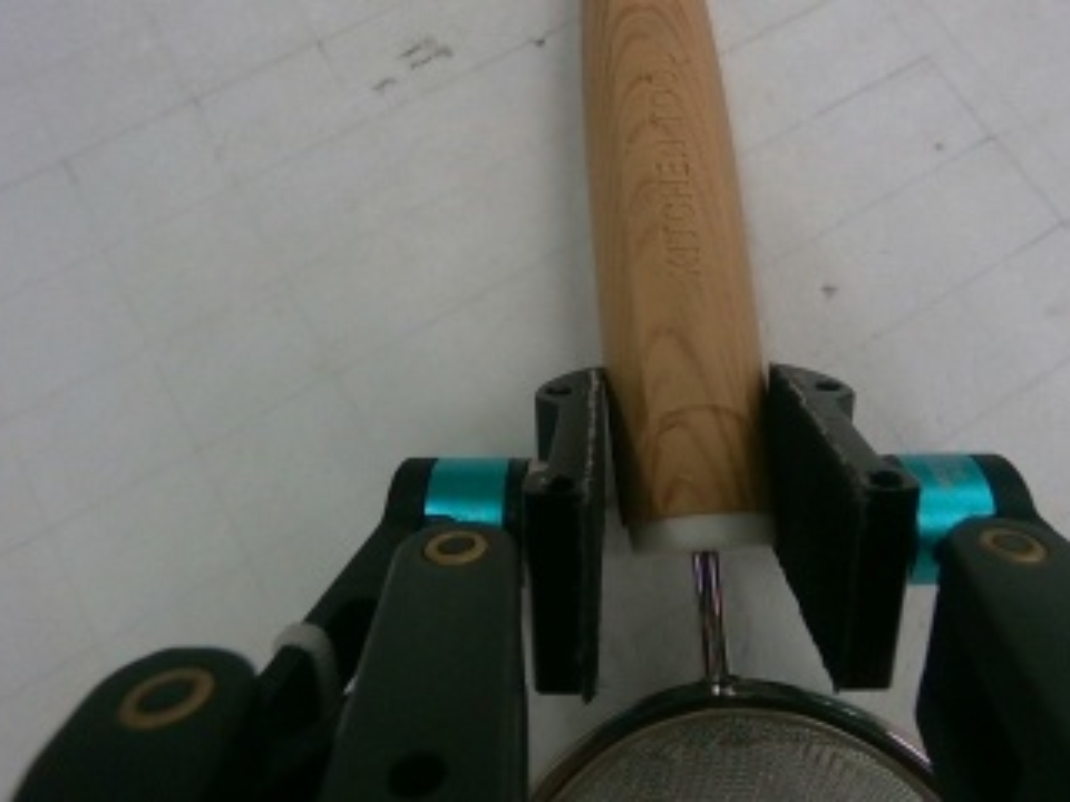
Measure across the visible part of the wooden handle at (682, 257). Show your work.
Real span ≈ 2.0 cm
Opposite edges: (595, 265), (748, 252)
Span in pixels = √((748 - 595)² + (265 - 252)²) = 154 px
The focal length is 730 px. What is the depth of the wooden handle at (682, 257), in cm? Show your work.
Depth = focal length · real span / span in pixels = 730 · 2.0 / 154 = 9.5 cm
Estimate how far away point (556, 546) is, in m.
0.066
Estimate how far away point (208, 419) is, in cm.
11.4
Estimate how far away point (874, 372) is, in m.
0.118
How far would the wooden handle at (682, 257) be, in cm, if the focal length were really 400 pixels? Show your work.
Depth = focal length · real span / span in pixels = 400 · 2.0 / 154 = 5.2 cm
